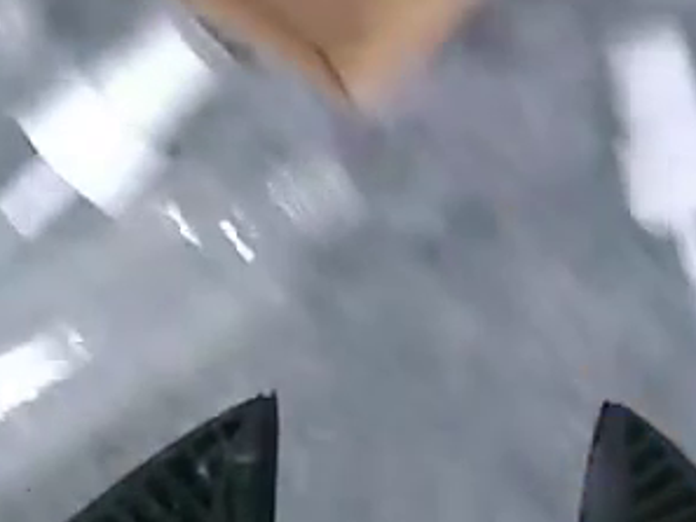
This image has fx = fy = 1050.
Input: What is the distance between the camera and the spot at (662, 321) (centimetres)?
Output: Maybe 25.9 centimeters.
Input: Estimate depth: the spot at (284, 76). I need it in centimetres.
Output: That's 23.6 centimeters.
Input: Find the distance between the spot at (235, 122) and the camera. I need it in centimetres.
Output: I'd estimate 23.9 centimeters.
Input: What depth would a depth sensor at the camera report for the spot at (90, 235) (centimetres)?
Output: Approximately 24.4 centimeters.
Input: What distance separates the spot at (15, 483) from the camera (centimetres)?
Output: The depth is 26.2 centimeters.
Input: How far is the spot at (502, 40) from where the picture was taken (centimetres)?
Output: Maybe 23.7 centimeters.
